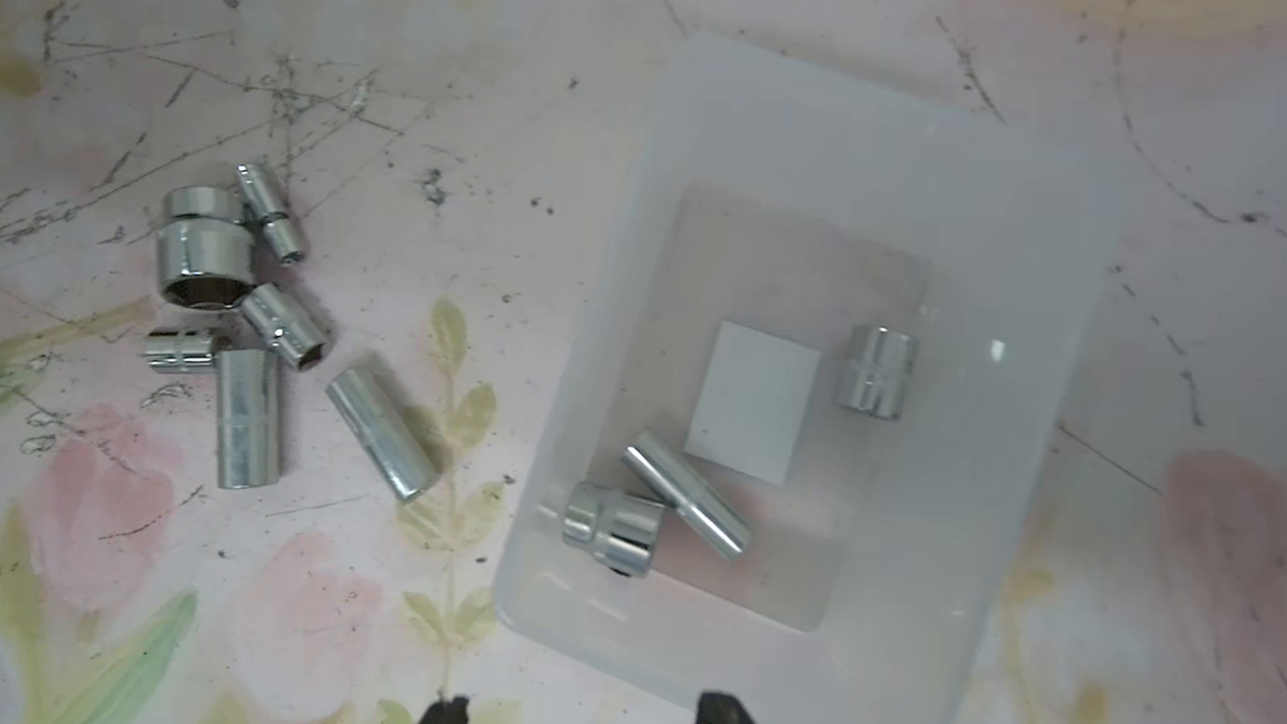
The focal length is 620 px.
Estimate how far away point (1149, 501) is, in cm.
20.3
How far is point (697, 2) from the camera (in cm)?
22.5
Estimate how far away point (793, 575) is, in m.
0.213
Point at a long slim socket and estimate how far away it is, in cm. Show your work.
Pixel: (654, 460)
Opposite edges: (634, 440), (746, 549)
Span in pixels = √((746 − 634)² + (549 − 440)²) = 156 px
Real span ≈ 4.8 cm
Distance from the camera = focal length × real span ÷ span in pixels = 620 × 4.8 ÷ 156 = 19.1 cm
